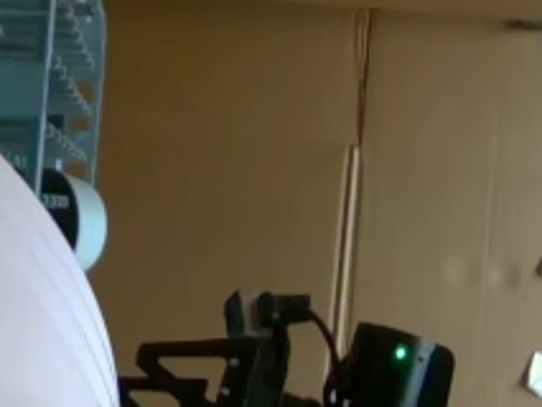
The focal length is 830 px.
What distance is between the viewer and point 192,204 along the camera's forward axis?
112.7 centimetres

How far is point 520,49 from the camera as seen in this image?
3.870ft

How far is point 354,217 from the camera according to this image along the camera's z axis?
114.7 cm

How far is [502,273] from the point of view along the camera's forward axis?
1.166m

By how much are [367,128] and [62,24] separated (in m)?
0.555

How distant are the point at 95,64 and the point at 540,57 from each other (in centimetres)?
62.1

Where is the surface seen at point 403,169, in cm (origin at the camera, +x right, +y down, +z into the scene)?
(17.0, -4.7, 115.6)

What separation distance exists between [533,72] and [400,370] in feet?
2.273

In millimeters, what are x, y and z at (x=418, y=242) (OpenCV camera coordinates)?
(189, 52, 1155)

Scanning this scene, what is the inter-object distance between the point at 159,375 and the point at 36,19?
0.810ft

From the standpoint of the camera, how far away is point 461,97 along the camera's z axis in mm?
1168

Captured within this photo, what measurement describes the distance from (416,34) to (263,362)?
71.7cm

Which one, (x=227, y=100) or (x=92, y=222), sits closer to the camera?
(x=92, y=222)

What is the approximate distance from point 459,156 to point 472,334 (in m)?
0.236

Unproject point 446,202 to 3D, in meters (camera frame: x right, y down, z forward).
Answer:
(0.226, -0.003, 1.161)

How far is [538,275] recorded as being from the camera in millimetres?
1172

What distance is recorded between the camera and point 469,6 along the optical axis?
1.131 m

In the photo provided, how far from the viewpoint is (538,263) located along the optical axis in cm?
117.2

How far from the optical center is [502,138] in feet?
3.849
